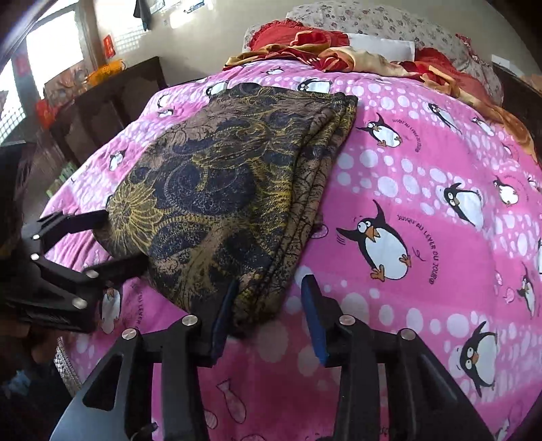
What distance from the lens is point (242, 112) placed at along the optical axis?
8.70 inches

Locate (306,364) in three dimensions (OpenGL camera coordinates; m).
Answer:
(0.018, -0.070, -0.089)

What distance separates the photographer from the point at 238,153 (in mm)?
159

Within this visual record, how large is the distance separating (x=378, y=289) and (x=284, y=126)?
0.532 feet

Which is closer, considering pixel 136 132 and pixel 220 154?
pixel 220 154

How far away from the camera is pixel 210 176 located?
14.6 cm

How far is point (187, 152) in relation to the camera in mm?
184

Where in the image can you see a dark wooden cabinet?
(112, 91)

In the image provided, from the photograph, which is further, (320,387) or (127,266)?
(127,266)

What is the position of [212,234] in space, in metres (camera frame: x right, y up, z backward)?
(-0.036, -0.004, -0.123)

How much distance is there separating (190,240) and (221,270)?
0.097 feet

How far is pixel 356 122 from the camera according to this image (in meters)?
0.21

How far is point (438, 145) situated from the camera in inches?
6.35

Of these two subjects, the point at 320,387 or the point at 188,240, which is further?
the point at 188,240

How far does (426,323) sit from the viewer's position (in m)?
0.09

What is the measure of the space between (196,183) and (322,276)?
0.11 meters

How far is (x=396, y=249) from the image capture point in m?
0.12

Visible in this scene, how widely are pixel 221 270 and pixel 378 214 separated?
115mm
